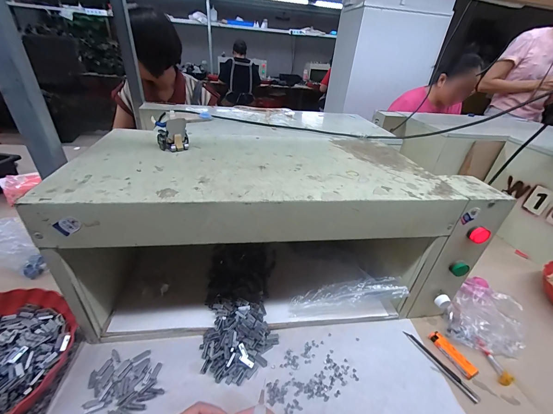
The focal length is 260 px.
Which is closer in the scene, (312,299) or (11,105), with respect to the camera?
(11,105)

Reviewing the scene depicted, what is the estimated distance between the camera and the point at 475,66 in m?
1.224

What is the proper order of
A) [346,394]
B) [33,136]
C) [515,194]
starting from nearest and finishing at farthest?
[33,136], [346,394], [515,194]

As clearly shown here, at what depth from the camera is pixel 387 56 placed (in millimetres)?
1809

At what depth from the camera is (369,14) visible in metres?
1.637

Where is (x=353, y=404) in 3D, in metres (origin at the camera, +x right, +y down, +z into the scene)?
(0.117, 0.300, 0.390)

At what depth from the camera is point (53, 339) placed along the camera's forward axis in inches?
16.43

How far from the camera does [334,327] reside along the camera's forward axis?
0.495 m

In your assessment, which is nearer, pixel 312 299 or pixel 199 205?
pixel 199 205

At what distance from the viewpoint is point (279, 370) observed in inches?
16.66

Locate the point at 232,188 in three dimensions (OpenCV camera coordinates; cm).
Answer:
(-6.0, -2.6, 35.1)

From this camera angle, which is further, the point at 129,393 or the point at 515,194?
the point at 515,194

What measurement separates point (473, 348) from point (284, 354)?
0.353m

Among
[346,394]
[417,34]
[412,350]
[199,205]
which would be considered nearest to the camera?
[199,205]

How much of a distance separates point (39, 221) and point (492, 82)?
6.836 feet

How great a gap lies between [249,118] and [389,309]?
582 millimetres

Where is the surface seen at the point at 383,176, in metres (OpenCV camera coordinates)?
(0.175, -0.050, 0.423)

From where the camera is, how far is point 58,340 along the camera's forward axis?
0.412m

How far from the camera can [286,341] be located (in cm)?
46.7

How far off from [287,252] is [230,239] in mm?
291

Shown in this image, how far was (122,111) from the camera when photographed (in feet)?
3.681

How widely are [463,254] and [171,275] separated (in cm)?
55.1

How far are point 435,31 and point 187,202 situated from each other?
2123 mm
